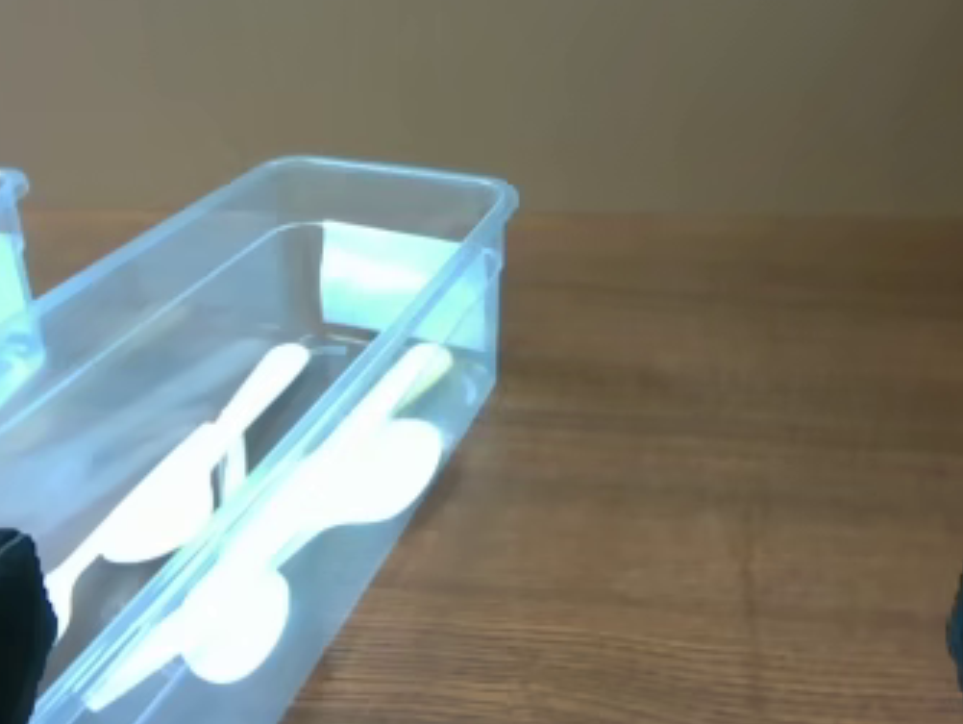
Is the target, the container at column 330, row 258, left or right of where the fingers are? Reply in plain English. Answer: Relative to the gripper, the container at column 330, row 258 is on the left.
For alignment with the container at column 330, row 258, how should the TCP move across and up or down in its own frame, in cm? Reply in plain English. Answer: In gripper coordinates, pointing the fingers straight at the container at column 330, row 258 calls for a shift of 8.6 centimeters left and 13.1 centimeters down.
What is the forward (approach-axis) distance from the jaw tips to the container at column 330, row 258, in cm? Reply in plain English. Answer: The remaining forward travel before the fingers are even with the container at column 330, row 258 is 34.8 centimeters.
